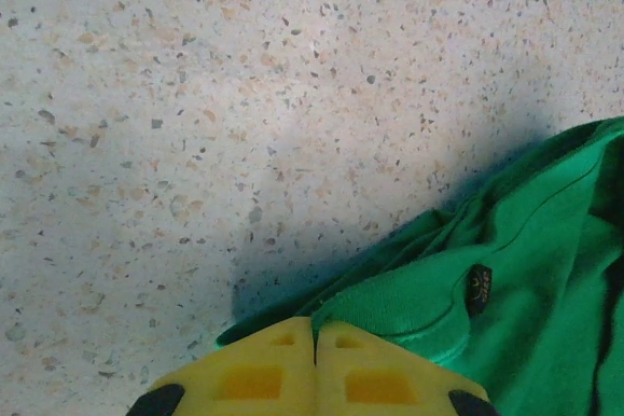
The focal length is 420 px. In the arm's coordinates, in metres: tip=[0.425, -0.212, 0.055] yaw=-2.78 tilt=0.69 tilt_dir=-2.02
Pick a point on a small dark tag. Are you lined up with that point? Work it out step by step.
Small dark tag: at (479, 288)
Going straight down, the gripper lands at: (247, 298)
Error right in the image ≈ 0.069 m
Error up in the image ≈ 0.001 m
Image right, in the arm's axes = (cos(yaw), sin(yaw)) = (cos(-2.78), sin(-2.78)) = (-0.935, -0.354)
Image up, in the arm's axes = (-sin(yaw), cos(yaw)) = (0.354, -0.935)
Move = error right · image right + error up · image up = 0.069 · (-0.935, -0.354) + 0.001 · (0.354, -0.935) = (-0.064, -0.025) m
New position = tip + move = (0.425, -0.212) + (-0.064, -0.025) = (0.361, -0.237) m
Length of the move = √((-0.064)² + (-0.025)²) = 0.069 m
Lined up (within 0.02 m)? 0.069 ≥ 0.02, so no
